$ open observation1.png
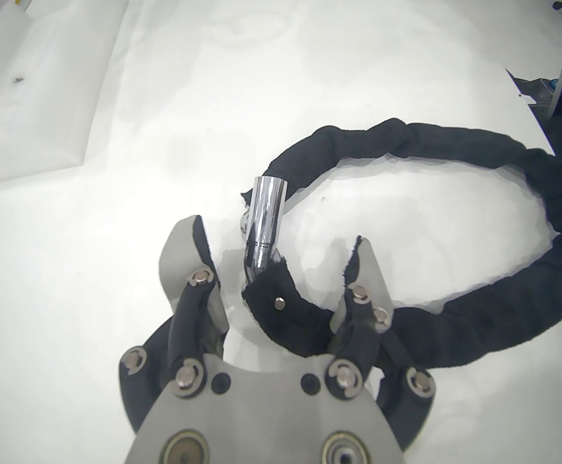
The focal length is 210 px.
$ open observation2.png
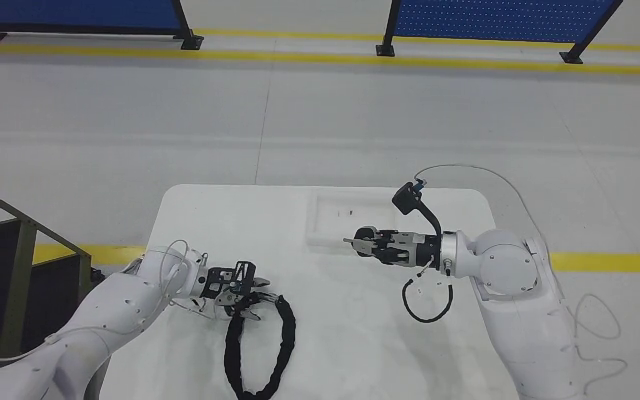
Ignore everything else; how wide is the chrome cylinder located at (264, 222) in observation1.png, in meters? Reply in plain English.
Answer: Probably around 0.018 meters.
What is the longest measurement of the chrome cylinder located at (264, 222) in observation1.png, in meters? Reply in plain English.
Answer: About 0.055 meters, I think.
